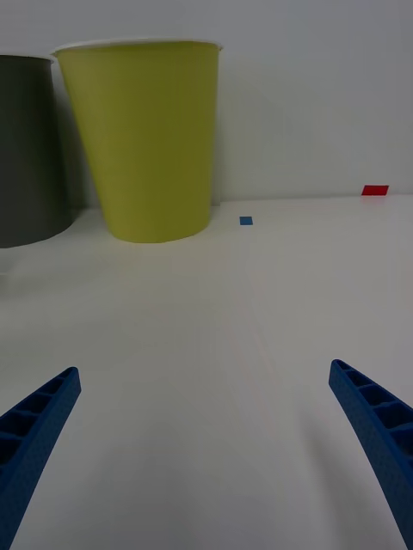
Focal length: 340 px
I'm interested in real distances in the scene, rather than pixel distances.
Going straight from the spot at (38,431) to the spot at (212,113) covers 41.9 centimeters.
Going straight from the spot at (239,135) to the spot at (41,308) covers 41.1 centimeters.
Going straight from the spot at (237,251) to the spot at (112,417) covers 26.3 centimeters.
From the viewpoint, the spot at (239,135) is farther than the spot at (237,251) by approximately 13.2 centimeters.
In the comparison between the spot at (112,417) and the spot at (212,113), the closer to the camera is the spot at (112,417).
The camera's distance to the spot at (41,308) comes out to 33.2 centimeters.
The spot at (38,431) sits 10.6 centimeters from the camera.
